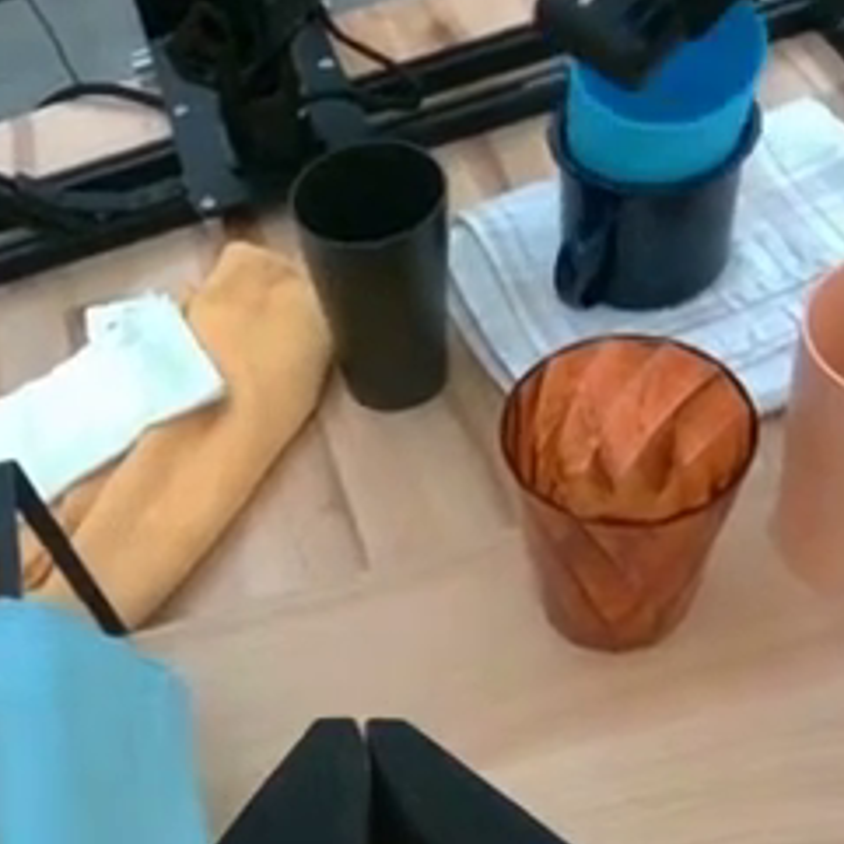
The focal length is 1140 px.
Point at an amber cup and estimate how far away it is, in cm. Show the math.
Position in the image: (632, 422)
Opposite edges: (604, 336), (678, 625)
Size in the image = sqrt((678 - 604)^2 + (625 - 336)^2) = 298 px
True size ≈ 12.3 cm
Depth = focal length * true size / size in the image = 1140 * 12.3 / 298 = 47.1 cm
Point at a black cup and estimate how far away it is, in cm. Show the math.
Position in the image: (372, 187)
Opposite edges: (369, 145), (369, 404)
Size in the image = 404 - 145 = 259 px
True size ≈ 13.6 cm
Depth = focal length * true size / size in the image = 1140 * 13.6 / 259 = 59.9 cm
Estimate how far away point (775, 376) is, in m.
0.586
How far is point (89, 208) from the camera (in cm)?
75.0
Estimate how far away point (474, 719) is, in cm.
48.6
